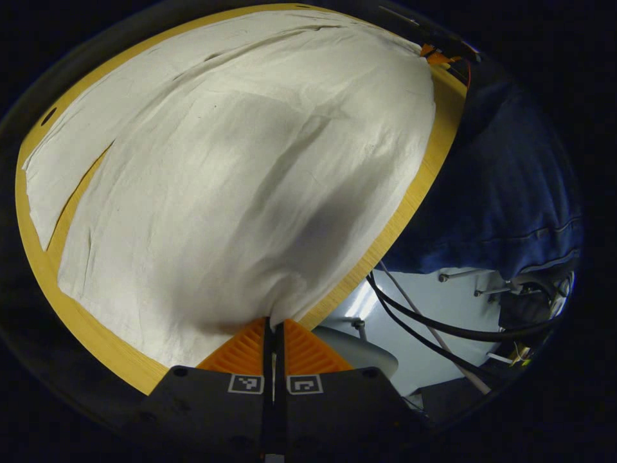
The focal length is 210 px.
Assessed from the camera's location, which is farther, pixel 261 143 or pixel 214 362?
pixel 261 143

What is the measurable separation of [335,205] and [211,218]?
86 mm

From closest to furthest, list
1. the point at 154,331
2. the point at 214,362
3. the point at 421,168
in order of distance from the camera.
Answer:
the point at 214,362 → the point at 154,331 → the point at 421,168

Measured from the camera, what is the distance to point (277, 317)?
0.440ft

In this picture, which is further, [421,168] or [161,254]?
[421,168]

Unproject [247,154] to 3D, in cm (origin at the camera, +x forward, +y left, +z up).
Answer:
(13.0, 4.1, 6.2)

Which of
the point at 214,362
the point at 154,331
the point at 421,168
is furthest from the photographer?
the point at 421,168

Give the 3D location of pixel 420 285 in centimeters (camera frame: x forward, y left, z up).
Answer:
(101.9, -65.4, -33.5)

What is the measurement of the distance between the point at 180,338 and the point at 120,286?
2.72 inches

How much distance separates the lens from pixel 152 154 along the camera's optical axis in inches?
4.42

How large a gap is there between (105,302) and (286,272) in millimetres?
162

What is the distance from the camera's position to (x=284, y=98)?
0.136 meters

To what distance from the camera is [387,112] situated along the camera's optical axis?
6.14 inches

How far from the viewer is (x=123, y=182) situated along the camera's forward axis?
0.348 feet

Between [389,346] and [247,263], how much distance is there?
130.2cm

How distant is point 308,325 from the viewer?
14.7cm

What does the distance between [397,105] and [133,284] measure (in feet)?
0.987

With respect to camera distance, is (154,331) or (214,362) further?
(154,331)

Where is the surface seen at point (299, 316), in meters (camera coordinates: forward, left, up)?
(0.142, 0.005, -0.072)

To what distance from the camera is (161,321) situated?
0.114 meters

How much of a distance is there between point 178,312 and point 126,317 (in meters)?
0.056

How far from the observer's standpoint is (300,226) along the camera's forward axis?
139mm

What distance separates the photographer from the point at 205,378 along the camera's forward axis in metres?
0.056
